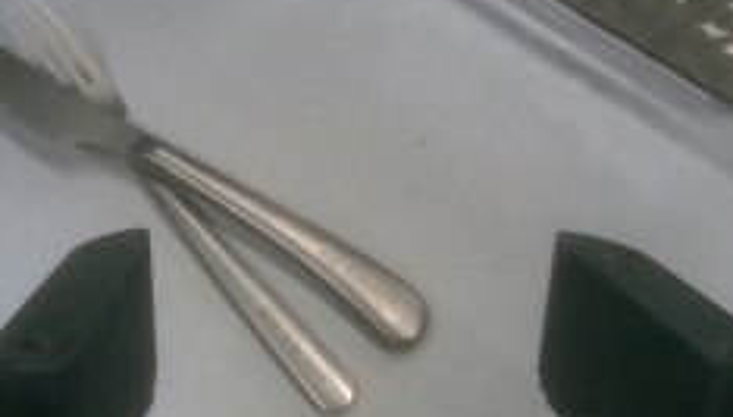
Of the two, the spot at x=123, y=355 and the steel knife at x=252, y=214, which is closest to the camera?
The spot at x=123, y=355.

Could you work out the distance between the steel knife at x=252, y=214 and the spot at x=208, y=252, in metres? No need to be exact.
Roughly 0.02 meters.

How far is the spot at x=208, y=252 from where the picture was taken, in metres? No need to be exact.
Roughly 0.22 meters.

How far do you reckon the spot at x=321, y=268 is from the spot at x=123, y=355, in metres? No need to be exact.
Roughly 0.13 meters.

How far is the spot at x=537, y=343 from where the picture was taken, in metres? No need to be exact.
Roughly 0.20 meters.

